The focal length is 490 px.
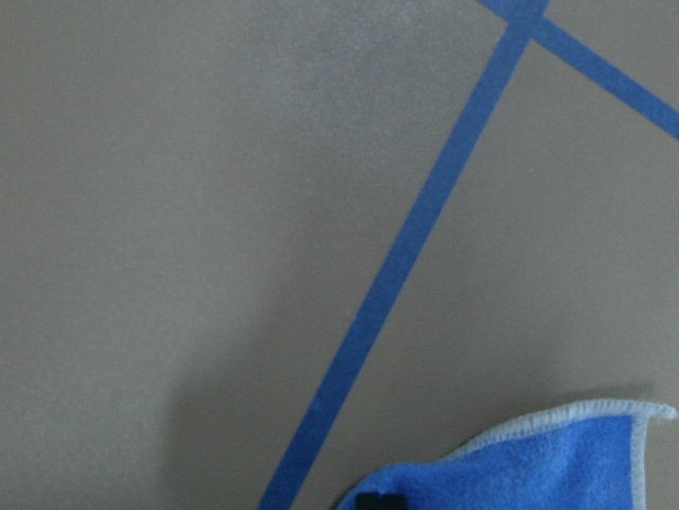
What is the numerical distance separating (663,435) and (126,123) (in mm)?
225

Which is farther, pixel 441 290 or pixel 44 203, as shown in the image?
pixel 441 290

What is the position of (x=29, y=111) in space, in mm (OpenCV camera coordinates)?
(-94, -43, 148)

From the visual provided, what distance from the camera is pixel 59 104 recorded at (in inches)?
5.90

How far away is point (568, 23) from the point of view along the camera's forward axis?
0.611ft

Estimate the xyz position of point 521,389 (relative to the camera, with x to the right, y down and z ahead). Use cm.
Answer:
(6.5, 4.9, 17.8)

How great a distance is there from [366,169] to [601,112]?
0.096 m

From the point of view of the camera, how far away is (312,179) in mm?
165

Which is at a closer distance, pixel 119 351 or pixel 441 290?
pixel 119 351

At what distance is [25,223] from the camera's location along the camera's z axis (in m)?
0.147

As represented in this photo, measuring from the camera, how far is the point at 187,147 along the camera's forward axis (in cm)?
15.7

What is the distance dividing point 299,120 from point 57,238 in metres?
0.084

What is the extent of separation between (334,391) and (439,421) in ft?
0.128

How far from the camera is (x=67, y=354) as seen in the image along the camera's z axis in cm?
14.8

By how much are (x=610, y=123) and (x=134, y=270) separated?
18.1cm

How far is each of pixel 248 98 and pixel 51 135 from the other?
0.200ft

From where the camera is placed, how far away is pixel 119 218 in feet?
0.499

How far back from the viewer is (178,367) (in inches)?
6.08

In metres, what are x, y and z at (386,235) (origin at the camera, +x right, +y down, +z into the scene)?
(0.016, -0.006, 0.169)

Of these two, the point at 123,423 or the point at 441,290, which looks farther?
the point at 441,290

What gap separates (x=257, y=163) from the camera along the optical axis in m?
0.161
